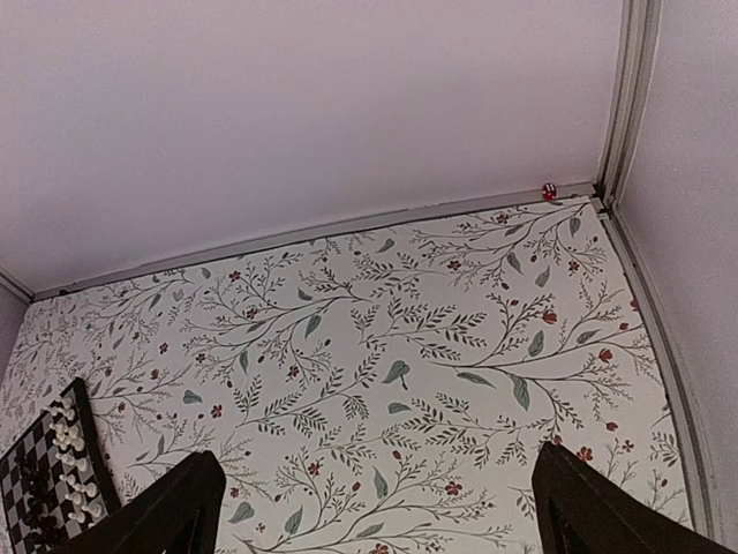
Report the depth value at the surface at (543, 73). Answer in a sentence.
Relative to the camera, the surface at (543, 73) sits at a depth of 35.7 cm.

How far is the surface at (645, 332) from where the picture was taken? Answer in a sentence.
The depth of the surface at (645, 332) is 34.9 cm.

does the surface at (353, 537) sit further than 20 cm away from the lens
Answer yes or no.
yes

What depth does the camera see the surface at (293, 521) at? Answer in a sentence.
The surface at (293, 521) sits 33.2 cm from the camera.

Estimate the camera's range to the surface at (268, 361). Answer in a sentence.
The surface at (268, 361) has a depth from the camera of 44.3 cm.

